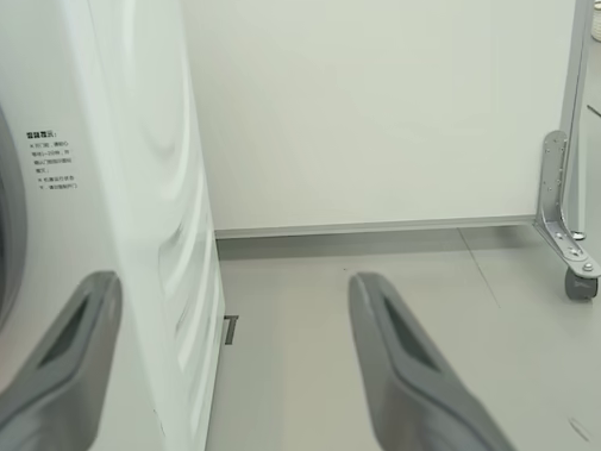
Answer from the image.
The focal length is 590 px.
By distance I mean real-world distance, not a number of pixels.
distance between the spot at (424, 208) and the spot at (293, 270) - 25.2cm
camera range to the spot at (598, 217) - 117.4cm
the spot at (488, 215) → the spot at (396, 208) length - 15.3cm
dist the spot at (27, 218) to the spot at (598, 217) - 107.4cm
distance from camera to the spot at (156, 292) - 50.1cm
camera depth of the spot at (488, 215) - 105.4cm
